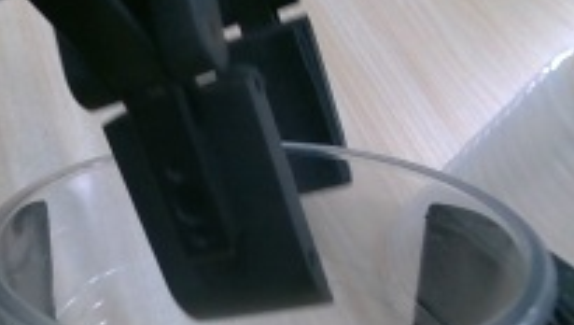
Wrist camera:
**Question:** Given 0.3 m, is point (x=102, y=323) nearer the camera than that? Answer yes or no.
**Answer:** yes

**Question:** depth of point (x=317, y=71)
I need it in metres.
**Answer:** 0.133 m

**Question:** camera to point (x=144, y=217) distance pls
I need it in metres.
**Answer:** 0.092 m

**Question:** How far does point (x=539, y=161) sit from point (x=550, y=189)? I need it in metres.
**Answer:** 0.009 m

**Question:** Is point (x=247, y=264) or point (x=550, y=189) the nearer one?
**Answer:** point (x=247, y=264)

